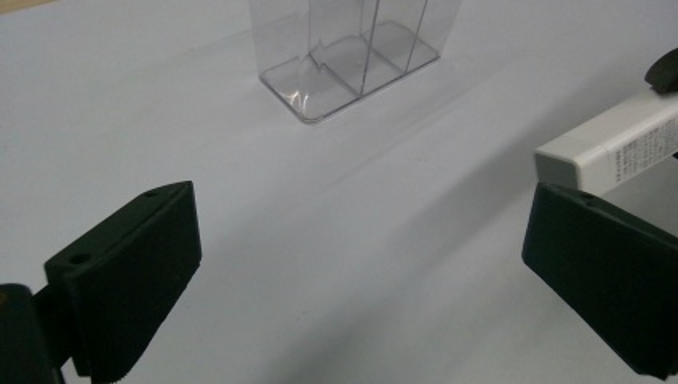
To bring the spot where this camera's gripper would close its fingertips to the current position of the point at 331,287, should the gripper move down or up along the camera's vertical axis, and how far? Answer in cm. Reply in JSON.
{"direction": "down", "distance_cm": 3.6}

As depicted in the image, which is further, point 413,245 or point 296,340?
point 413,245

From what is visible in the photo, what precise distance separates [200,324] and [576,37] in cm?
35.8

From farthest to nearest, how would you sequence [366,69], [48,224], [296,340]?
[366,69] > [48,224] > [296,340]

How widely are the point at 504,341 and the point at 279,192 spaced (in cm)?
12.8

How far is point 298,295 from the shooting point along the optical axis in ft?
0.510

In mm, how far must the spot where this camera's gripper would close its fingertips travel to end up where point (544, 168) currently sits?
63

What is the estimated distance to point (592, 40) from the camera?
0.296 m

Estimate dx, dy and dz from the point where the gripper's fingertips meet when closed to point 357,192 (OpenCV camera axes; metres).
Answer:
(0.000, -0.007, 0.075)

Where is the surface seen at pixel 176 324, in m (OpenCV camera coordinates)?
(-0.068, 0.055, 0.145)

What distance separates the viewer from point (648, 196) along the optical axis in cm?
20.4

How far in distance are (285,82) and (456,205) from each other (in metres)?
0.125

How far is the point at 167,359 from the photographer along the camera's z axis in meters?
0.137

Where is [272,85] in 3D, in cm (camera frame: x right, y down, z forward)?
(-4.3, -6.9, 22.5)

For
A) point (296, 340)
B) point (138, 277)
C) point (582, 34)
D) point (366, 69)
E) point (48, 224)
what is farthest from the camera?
point (582, 34)

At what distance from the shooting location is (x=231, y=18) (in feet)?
0.891

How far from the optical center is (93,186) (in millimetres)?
179

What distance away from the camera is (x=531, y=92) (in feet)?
0.822

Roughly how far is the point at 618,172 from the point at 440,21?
166mm

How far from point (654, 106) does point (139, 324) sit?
166 mm

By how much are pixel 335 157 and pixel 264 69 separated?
78 millimetres

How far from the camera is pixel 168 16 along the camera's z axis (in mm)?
267

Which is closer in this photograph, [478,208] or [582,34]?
[478,208]

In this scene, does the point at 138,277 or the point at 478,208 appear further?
the point at 478,208

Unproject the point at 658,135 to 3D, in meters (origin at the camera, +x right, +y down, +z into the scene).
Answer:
(0.107, -0.019, 0.116)

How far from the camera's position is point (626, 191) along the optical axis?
204 millimetres

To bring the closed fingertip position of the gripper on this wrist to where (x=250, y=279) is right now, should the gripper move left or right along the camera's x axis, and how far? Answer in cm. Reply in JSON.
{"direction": "left", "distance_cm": 5.0}
